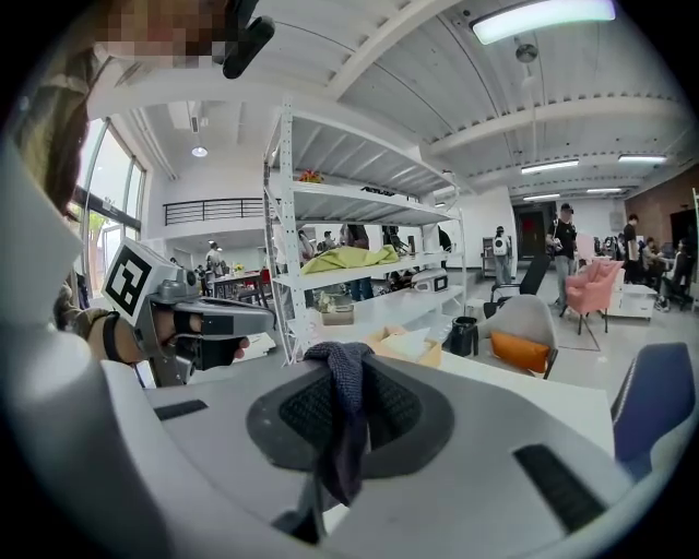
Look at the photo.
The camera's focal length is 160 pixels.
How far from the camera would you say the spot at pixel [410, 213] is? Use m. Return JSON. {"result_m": 1.41}
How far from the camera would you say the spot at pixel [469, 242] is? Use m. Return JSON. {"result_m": 4.78}
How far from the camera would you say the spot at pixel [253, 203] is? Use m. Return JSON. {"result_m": 5.88}
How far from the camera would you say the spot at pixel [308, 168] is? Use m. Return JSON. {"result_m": 1.21}
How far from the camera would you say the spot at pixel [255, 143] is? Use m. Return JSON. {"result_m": 5.26}
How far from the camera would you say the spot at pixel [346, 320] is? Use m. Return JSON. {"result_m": 1.07}
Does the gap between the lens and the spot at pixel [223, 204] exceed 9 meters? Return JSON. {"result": false}
